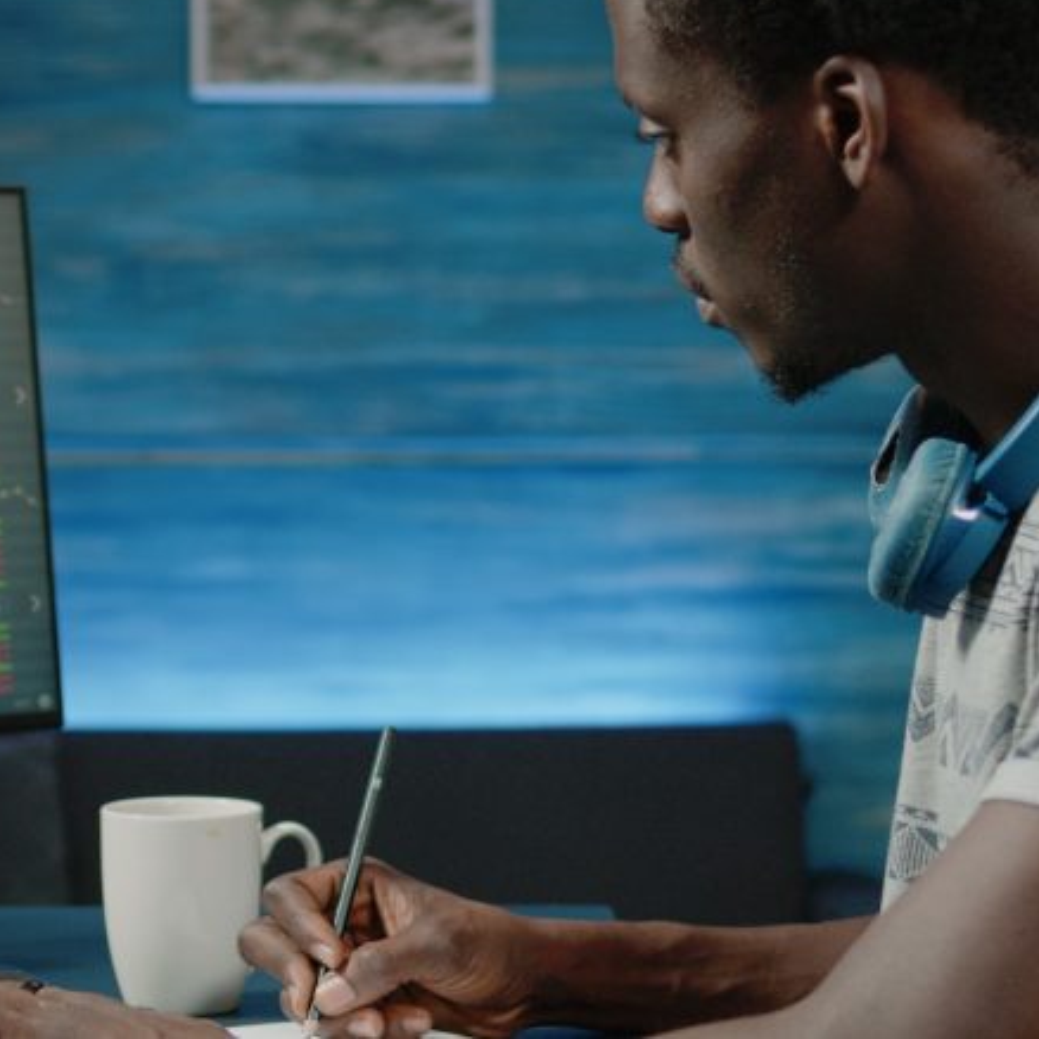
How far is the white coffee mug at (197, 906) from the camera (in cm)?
156.0
